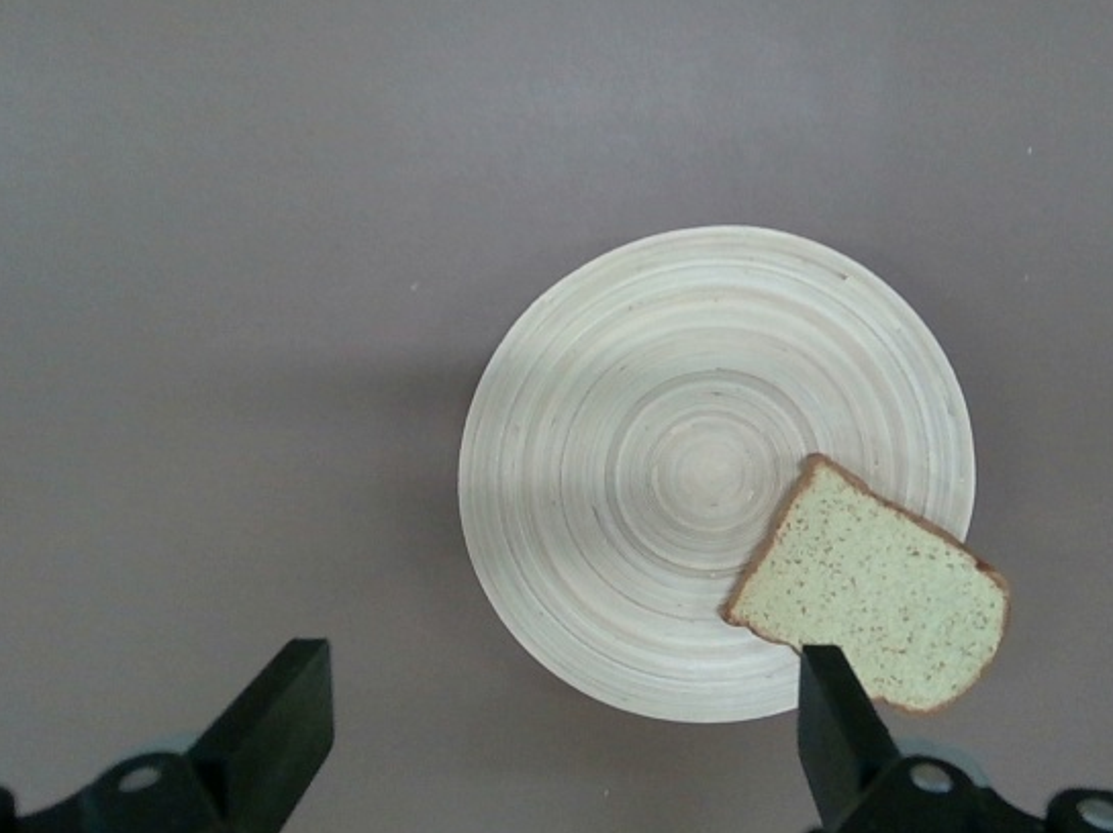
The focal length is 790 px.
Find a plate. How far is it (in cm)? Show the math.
Location: (650, 407)
Edges: (523, 645), (884, 284)
Apparent span = sqrt((884 - 523)^2 + (645 - 284)^2) = 511 px
True span ≈ 30.0 cm
Depth = focal length * true span / apparent span = 790 * 30.0 / 511 = 46.4 cm
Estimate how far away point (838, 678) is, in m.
0.132
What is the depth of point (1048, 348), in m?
0.485
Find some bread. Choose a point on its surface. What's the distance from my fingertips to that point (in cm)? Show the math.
Where the fingertips would meet: pixel (569, 659), depth ≈ 16.4 cm
Bread: pixel (854, 574), depth ≈ 46.3 cm
Ahead = object depth - fingertip depth = 46.3 - 16.4 = 29.9 cm
Right of the fingertips ≈ 14.9 cm
Down from the fingertips ≈ 6.4 cm
Straight-line distance = sqrt(ahead^2 + right^2 + down^2) = sqrt(29.9^2 + 14.9^2 + 6.4^2) = 34.0 cm
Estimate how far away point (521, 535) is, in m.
0.472
